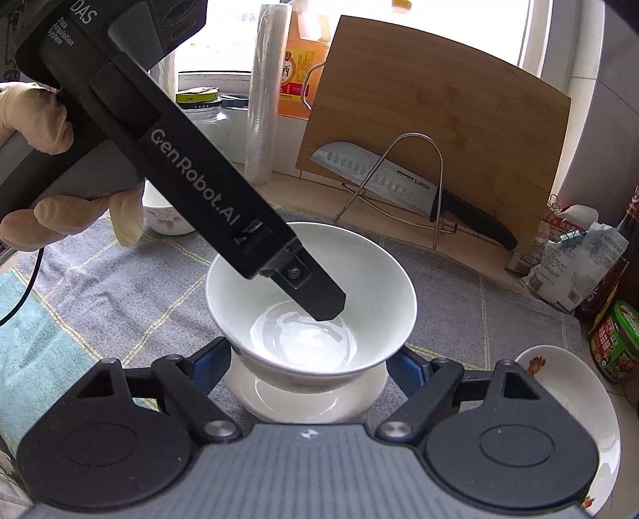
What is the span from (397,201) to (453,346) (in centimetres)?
20.3

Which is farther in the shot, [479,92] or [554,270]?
[554,270]

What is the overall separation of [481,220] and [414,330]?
0.585ft

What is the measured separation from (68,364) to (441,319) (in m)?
0.374

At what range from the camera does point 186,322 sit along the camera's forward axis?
0.828ft

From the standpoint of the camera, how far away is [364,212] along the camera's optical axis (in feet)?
1.466

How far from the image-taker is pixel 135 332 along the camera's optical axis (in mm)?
233

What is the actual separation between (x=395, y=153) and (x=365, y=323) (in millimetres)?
282

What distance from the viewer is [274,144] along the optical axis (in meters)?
0.449

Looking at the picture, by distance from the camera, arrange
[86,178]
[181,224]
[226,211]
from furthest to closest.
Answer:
[181,224], [86,178], [226,211]

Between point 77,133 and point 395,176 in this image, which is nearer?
point 77,133

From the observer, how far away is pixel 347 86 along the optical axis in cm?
34.7

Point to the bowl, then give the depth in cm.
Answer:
(360, 295), 16.5 cm

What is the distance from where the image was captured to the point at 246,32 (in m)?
0.512

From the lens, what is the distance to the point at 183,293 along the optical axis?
27.9 centimetres

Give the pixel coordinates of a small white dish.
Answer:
(311,402)

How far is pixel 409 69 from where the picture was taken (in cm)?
31.3

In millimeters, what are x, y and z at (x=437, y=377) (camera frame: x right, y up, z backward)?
(40, -32, -82)

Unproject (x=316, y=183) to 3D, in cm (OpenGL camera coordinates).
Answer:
(1.4, 16.1, -51.2)
